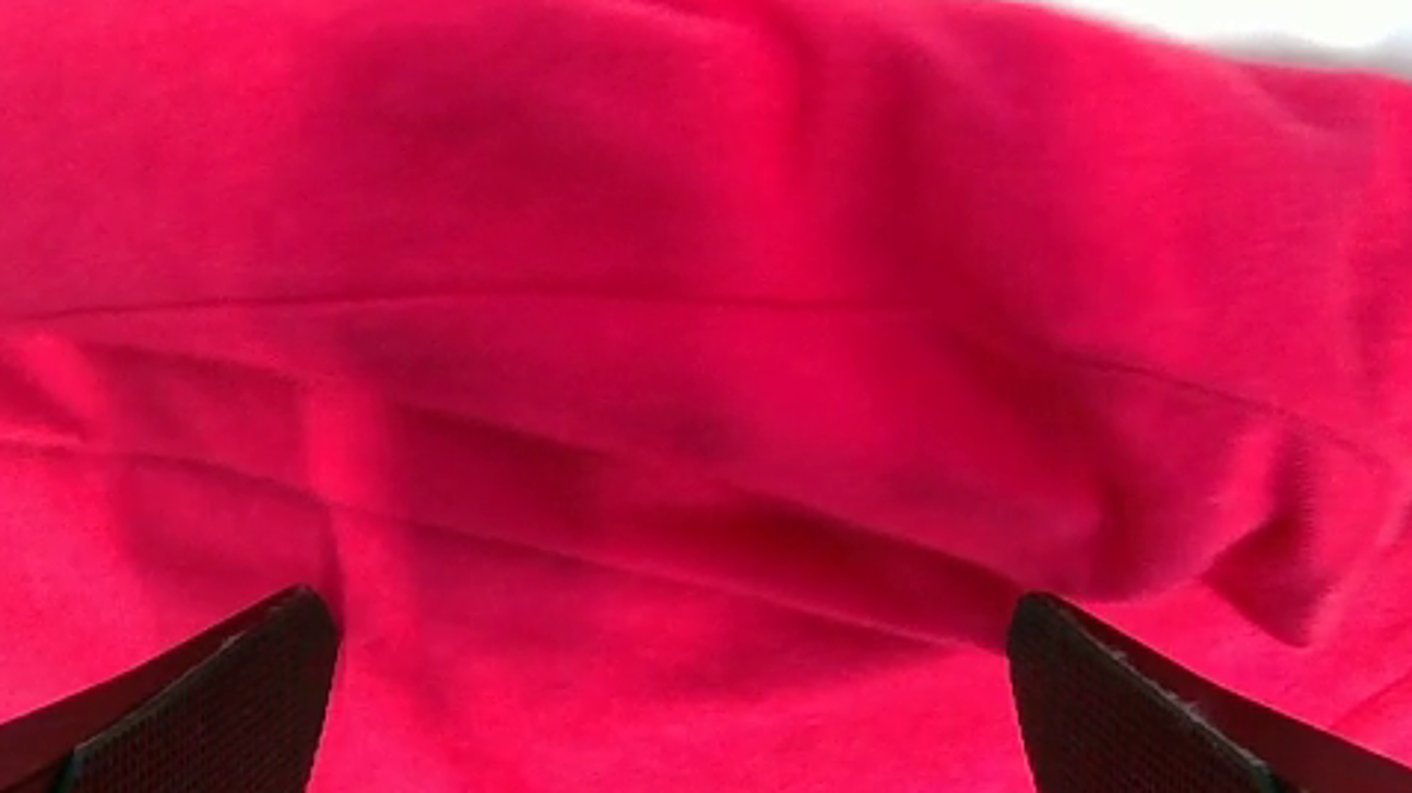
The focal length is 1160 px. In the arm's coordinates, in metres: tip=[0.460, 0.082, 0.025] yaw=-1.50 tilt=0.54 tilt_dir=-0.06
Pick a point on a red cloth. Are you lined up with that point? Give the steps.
Red cloth: at (670, 338)
Going straight down, the gripper lands at: (662, 598)
Offset right in the image ≈ 0.000 m
Offset up in the image ≈ 0.040 m
Image right, in the arm's axes = (cos(yaw), sin(yaw)) = (cos(-1.50), sin(-1.50)) = (0.071, -0.997)
Image up, in the arm's axes = (-sin(yaw), cos(yaw)) = (0.997, 0.071)
Move = offset right × image right + offset up × image up = 0.000 × (0.071, -0.997) + 0.040 × (0.997, 0.071) = (0.040, 0.003) m
Target = tip + move = (0.460, 0.082) + (0.040, 0.003) = (0.500, 0.085) m
Distance to move = √(0.040² + 0.003²) = 0.040 m
Lined up (within 0.02 m)? 0.040 ≥ 0.02, so no
